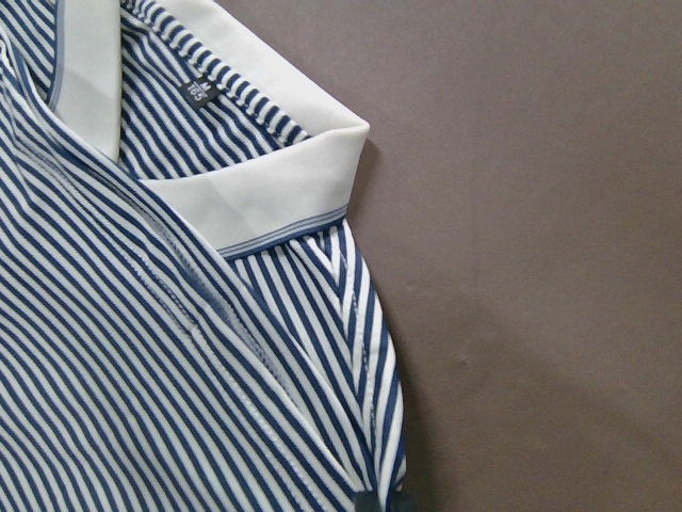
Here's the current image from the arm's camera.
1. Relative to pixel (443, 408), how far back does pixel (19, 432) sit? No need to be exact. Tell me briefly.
Estimated 33 mm.
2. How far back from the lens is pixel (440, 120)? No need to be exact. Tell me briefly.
Estimated at 207 mm.
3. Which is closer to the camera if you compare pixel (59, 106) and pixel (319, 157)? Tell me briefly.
Pixel (319, 157).
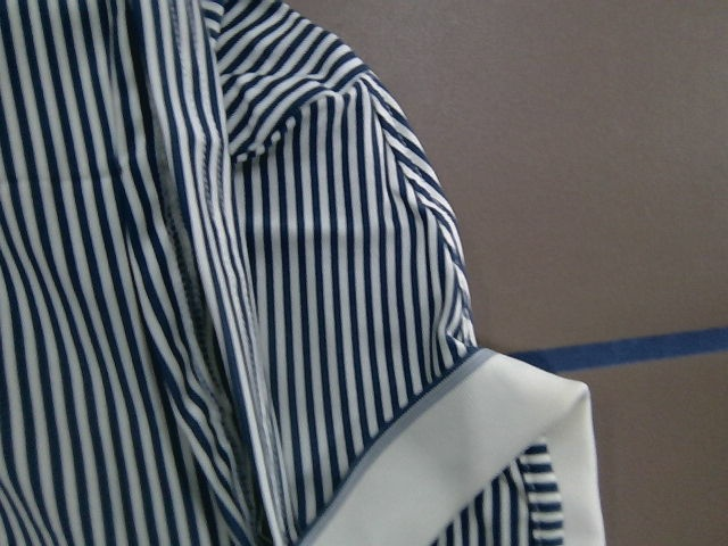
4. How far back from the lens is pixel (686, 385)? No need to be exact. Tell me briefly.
Estimated at 210 mm.
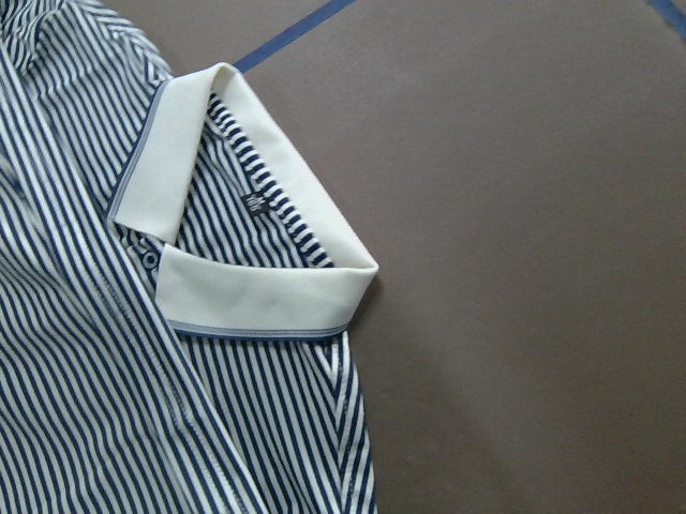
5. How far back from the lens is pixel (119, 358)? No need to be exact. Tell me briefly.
Estimated at 281 mm.
